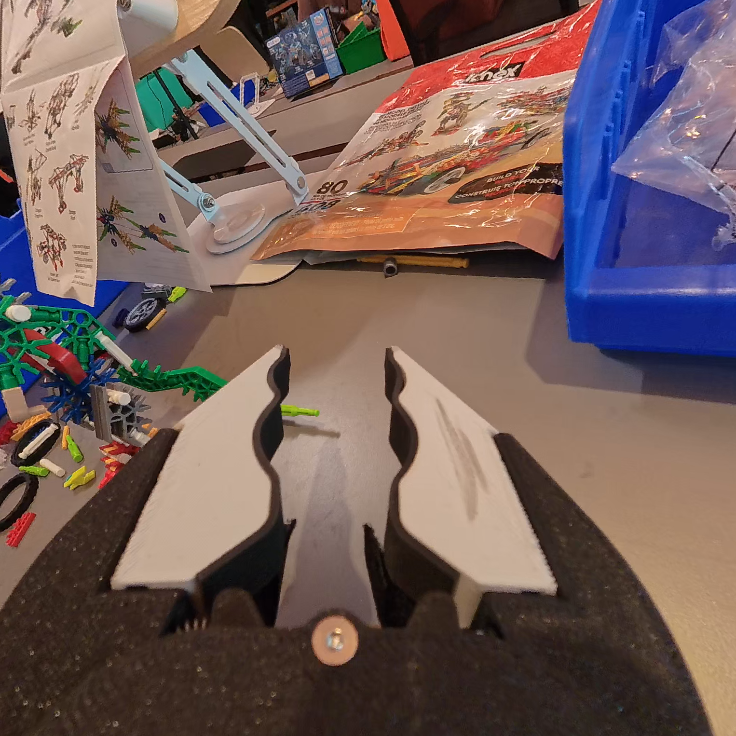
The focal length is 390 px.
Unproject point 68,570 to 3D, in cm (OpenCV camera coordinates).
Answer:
(-4.9, 3.3, 5.7)

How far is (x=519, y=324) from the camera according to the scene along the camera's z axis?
0.691ft

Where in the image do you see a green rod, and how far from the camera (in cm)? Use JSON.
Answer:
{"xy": [300, 411], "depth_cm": 20.4}

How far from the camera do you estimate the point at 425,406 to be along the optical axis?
0.104 meters

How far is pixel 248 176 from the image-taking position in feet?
1.691

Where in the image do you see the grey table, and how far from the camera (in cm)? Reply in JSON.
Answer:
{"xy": [627, 505], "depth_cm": 14.3}

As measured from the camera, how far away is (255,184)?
19.08 inches

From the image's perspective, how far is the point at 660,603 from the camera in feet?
0.405

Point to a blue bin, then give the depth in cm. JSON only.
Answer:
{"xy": [677, 304], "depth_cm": 13.2}

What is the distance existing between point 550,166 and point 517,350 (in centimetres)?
12.7

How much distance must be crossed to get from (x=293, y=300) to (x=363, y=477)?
0.167 meters

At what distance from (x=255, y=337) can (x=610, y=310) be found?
0.225 metres

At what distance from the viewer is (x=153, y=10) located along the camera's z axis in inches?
8.53

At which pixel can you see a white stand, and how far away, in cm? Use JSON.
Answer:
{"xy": [233, 229], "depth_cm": 40.0}

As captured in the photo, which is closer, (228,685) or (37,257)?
(228,685)

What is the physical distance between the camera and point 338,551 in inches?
6.55

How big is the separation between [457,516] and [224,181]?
1.933ft

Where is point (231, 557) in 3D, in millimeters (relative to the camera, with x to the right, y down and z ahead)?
(-23, 32, 62)

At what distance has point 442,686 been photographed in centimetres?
4.6

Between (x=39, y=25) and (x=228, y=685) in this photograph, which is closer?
(x=228, y=685)

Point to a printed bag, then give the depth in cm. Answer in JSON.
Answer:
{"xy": [426, 179], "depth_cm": 32.0}

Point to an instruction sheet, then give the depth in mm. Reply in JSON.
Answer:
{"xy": [76, 139], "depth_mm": 224}

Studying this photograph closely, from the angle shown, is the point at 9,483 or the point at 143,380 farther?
the point at 9,483
